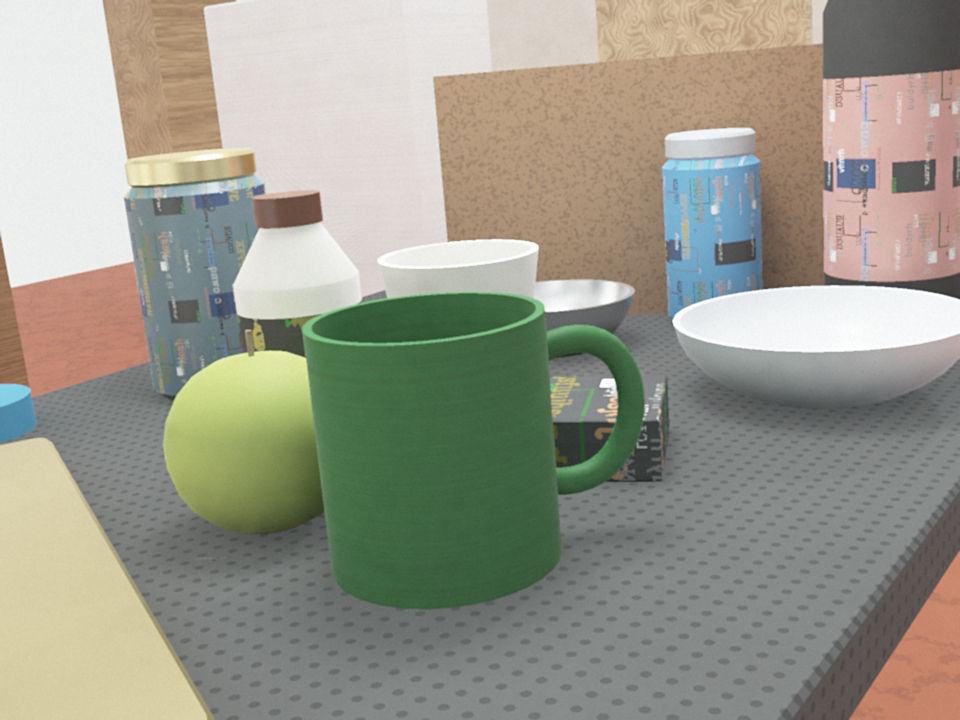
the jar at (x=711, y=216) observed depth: 689 millimetres
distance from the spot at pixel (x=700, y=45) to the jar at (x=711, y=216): 1669 millimetres
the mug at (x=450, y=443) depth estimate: 354 millimetres
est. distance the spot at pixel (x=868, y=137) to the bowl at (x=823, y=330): 106 millimetres
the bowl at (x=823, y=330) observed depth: 616 millimetres
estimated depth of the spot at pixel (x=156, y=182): 609 millimetres
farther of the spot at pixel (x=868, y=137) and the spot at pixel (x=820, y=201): the spot at pixel (x=820, y=201)
